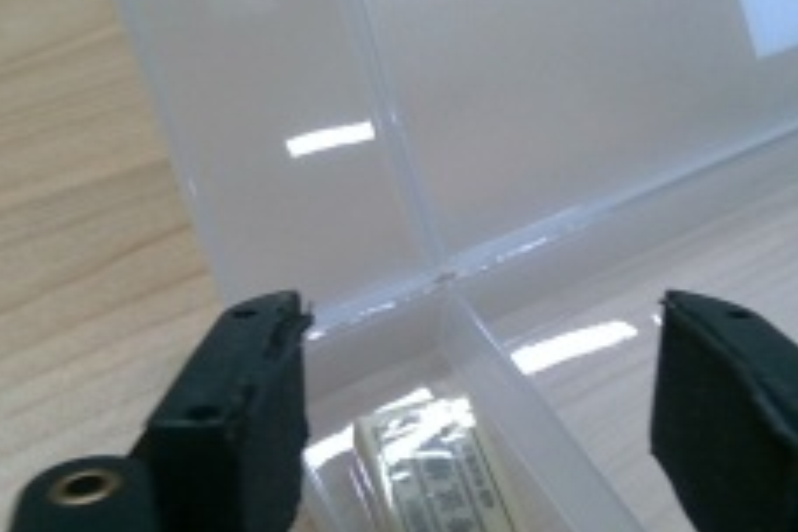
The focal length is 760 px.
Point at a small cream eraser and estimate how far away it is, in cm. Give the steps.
Position in the image: (449, 516)
Edge pixels: (375, 516), (501, 474)
Size in pixels = √((501 − 375)² + (516 − 474)²) = 133 px
Real size ≈ 2.5 cm
Depth = focal length × real size ÷ size in pixels = 760 × 2.5 ÷ 133 = 14.3 cm
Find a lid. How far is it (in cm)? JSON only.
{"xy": [446, 71], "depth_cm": 15.1}
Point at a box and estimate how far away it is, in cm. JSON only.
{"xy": [547, 103], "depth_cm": 16.3}
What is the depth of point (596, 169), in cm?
17.0
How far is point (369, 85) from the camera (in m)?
0.143
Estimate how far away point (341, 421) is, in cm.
15.2
